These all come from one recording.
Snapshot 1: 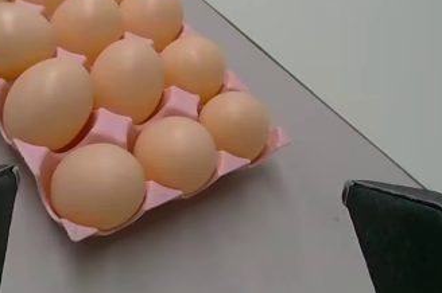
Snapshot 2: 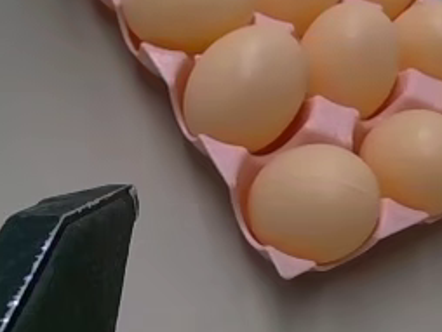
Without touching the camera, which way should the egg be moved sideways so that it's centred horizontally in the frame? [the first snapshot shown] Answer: right
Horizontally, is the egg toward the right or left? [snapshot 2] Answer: right
